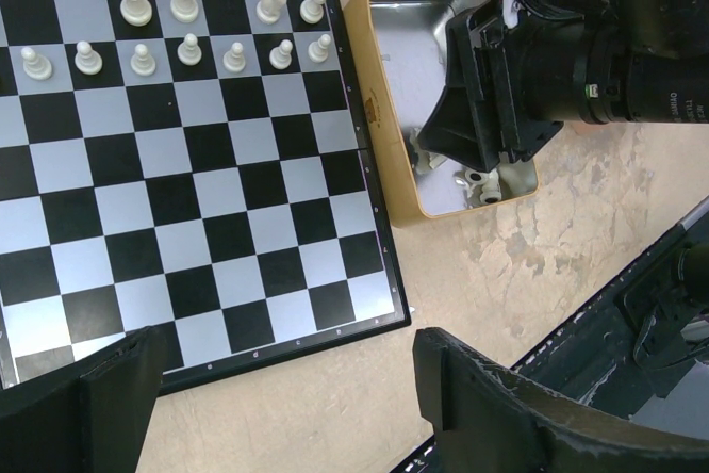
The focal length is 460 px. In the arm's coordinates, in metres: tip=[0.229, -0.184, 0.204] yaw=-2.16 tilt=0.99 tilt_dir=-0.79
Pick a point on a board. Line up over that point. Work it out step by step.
Board: at (169, 199)
Spot straight below the gripper: (230, 328)
Gap right in the picture ≈ -0.044 m
Gap up in the picture ≈ 0.085 m
Picture right, in the arm's axes = (cos(yaw), sin(yaw)) = (cos(-2.16), sin(-2.16)) = (-0.556, -0.831)
Picture up, in the arm's axes = (-sin(yaw), cos(yaw)) = (0.831, -0.556)
Move = gap right · picture right + gap up · picture up = -0.044 · (-0.556, -0.831) + 0.085 · (0.831, -0.556) = (0.095, -0.011) m
New position = tip + move = (0.229, -0.184) + (0.095, -0.011) = (0.324, -0.195) m
Length of the move = √(0.095² + (-0.011)²) = 0.096 m
Lined up already (within 0.02 m)? 0.096 ≥ 0.02, so no
